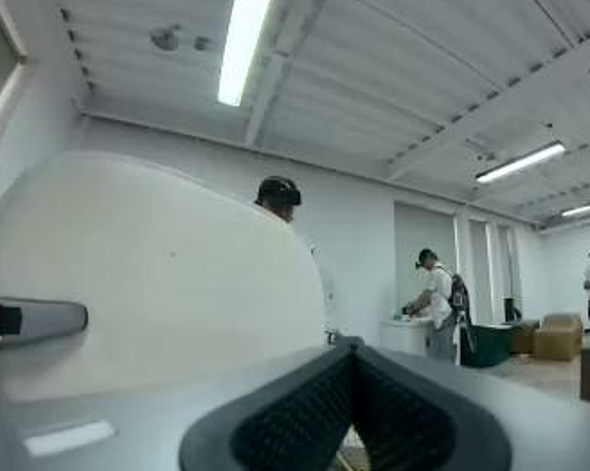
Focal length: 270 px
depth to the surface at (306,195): 339 cm.
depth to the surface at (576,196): 322 cm.
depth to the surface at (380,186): 377 cm.
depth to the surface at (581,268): 345 cm.
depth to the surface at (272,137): 318 cm.
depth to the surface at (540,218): 407 cm.
